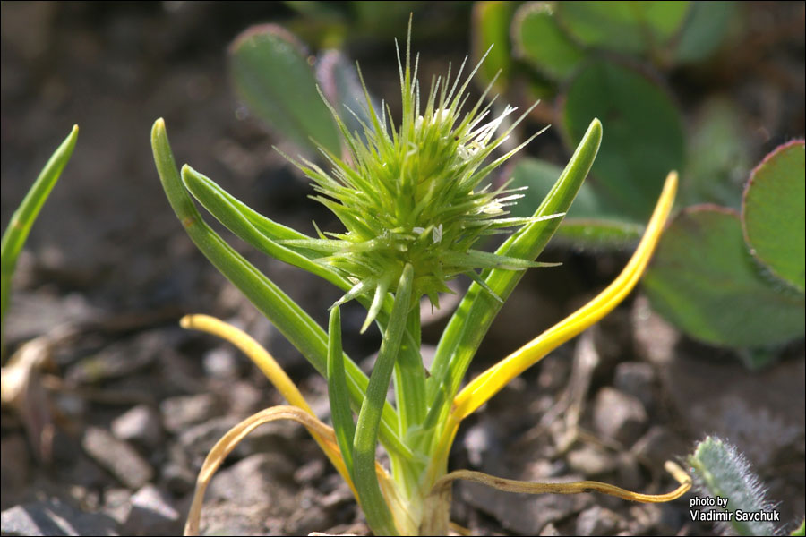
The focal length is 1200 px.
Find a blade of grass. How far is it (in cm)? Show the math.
Position in the image: (264, 288)
Opposite edges: (151, 130), (409, 457)
Size in the image = sqrt((409 - 151)**2 + (457 - 130)**2) = 417 px
Actual size ~ 2.1 cm
Distance = focal length * actual size / size in the image = 1200 * 2.1 / 417 = 6.0 cm
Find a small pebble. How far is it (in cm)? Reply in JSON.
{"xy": [116, 457], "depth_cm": 8.0}
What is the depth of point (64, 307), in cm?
9.7
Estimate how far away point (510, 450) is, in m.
0.08
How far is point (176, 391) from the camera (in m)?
0.09
